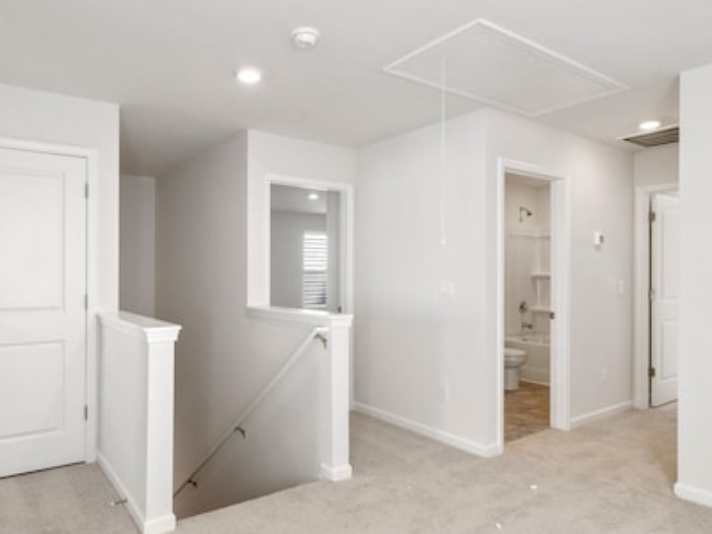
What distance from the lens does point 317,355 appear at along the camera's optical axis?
11.1 ft

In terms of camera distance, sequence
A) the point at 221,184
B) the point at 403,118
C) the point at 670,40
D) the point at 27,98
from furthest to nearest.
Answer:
the point at 221,184, the point at 403,118, the point at 27,98, the point at 670,40

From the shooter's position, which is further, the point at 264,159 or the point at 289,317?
the point at 264,159

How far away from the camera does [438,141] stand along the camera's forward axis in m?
4.17

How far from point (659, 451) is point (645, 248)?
192 centimetres

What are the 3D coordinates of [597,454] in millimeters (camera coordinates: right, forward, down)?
(1636, 3771, 1283)

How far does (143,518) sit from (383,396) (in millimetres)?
2484

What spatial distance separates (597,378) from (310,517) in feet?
9.89

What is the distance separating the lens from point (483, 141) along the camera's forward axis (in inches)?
150

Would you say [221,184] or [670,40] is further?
[221,184]

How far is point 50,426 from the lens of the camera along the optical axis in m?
3.32

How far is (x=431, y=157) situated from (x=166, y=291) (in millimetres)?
3413

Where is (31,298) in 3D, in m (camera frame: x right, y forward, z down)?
(-2.01, 3.28, 0.19)

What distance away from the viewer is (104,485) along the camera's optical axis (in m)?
3.06

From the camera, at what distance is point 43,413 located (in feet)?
10.8

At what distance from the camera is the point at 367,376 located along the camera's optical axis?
4825 millimetres

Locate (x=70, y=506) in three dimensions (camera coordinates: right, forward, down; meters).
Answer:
(-1.50, 2.77, 1.26)

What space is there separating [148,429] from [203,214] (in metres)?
2.94

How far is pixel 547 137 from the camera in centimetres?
425

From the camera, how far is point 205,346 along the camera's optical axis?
16.4 ft

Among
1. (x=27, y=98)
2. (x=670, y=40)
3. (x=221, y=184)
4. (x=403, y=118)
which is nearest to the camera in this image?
(x=670, y=40)

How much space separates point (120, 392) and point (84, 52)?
1827mm
